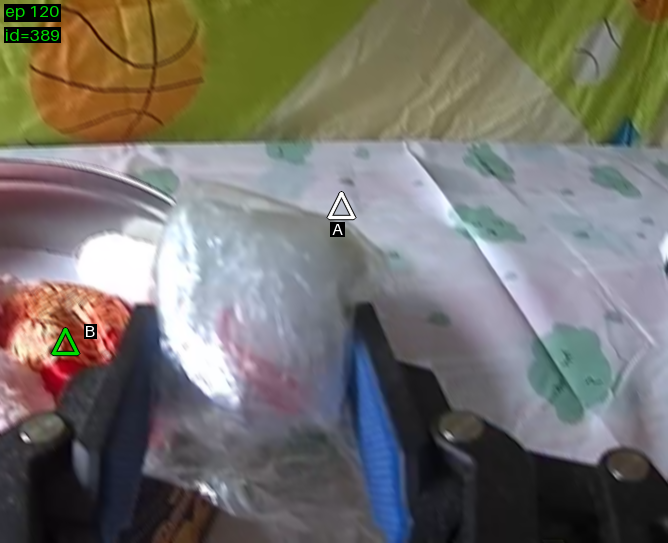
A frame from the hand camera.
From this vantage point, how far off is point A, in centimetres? 39.8 cm
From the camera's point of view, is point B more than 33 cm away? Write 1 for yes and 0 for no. 0
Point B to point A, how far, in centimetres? 24.9 cm
